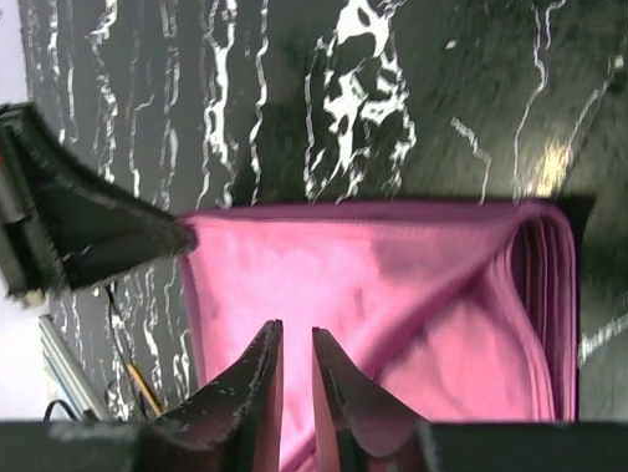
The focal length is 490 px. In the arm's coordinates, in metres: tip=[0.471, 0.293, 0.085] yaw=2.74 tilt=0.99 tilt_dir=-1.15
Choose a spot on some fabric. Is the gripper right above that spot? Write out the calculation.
Fabric: pixel (447, 298)
Spot straight below the gripper: (417, 292)
Error right in the picture ≈ 0.011 m
Error up in the picture ≈ -0.001 m
Picture right, in the arm's axes = (cos(yaw), sin(yaw)) = (cos(2.74), sin(2.74)) = (-0.920, 0.391)
Picture up, in the arm's axes = (-sin(yaw), cos(yaw)) = (-0.391, -0.920)
Move = error right · picture right + error up · picture up = 0.011 · (-0.920, 0.391) + (-0.001) · (-0.391, -0.920) = (-0.010, 0.005) m
New position = tip + move = (0.471, 0.293) + (-0.010, 0.005) = (0.461, 0.298) m
Distance to move = √((-0.010)² + 0.005²) = 0.011 m
Lined up (within 0.02 m)? 0.011 < 0.02, so yes
